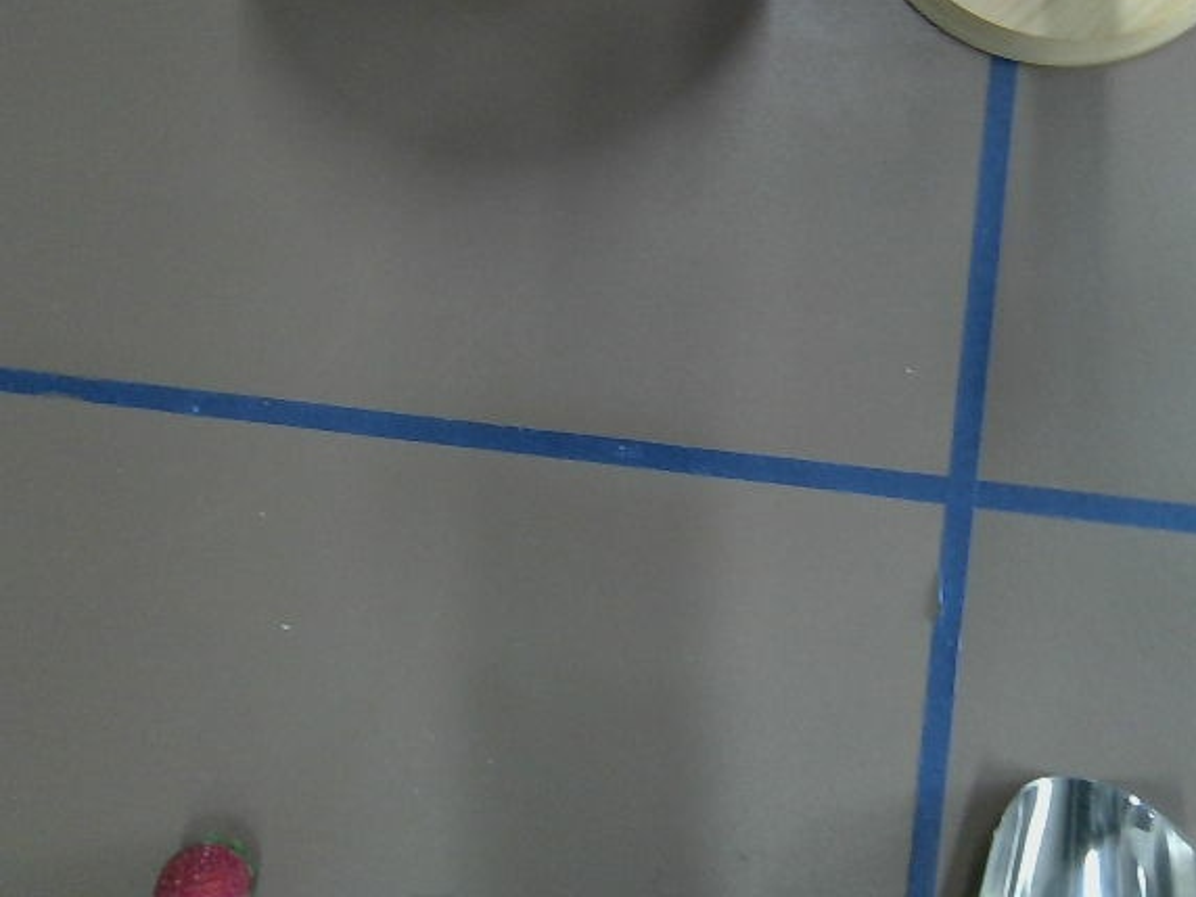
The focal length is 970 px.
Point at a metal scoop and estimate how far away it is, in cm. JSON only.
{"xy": [1075, 835], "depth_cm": 32.2}
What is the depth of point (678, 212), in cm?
35.6
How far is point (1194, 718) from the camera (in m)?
0.333
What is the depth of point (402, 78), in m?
0.367
